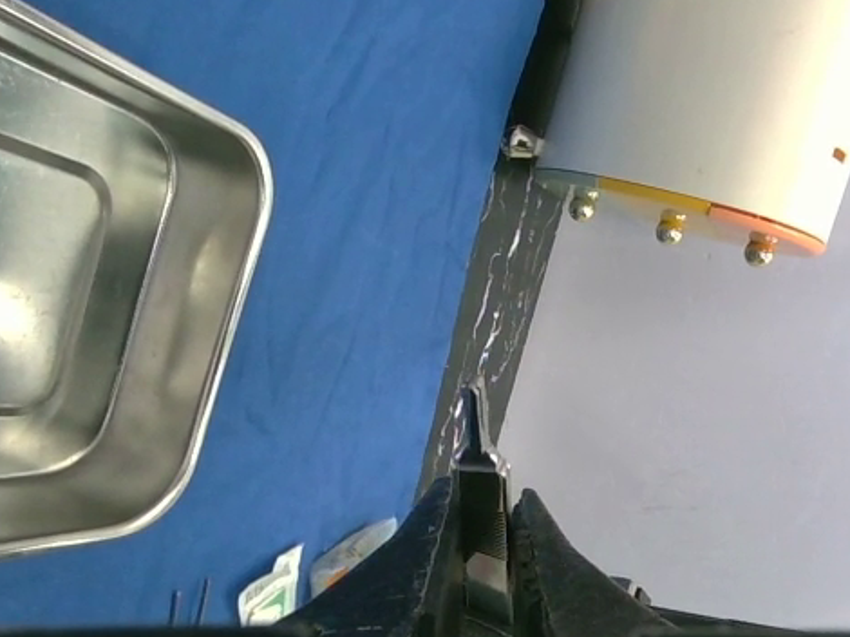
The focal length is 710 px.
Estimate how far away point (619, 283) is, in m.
0.790
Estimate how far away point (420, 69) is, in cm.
41.6
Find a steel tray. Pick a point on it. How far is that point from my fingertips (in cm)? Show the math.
Where the fingertips would meet: at (486, 483), depth ≈ 14.9 cm
Steel tray: at (100, 203), depth ≈ 26.1 cm
Forward = object depth − fingertip depth = 26.1 − 14.9 = 11.2 cm
Right of the fingertips ≈ -14.5 cm
Down from the fingertips ≈ -9.0 cm
Straight-line distance = √(forward² + right² + down²) = √(11.2² + (-14.5)² + (-9.0)²) = 20.4 cm
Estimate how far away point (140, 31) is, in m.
0.251
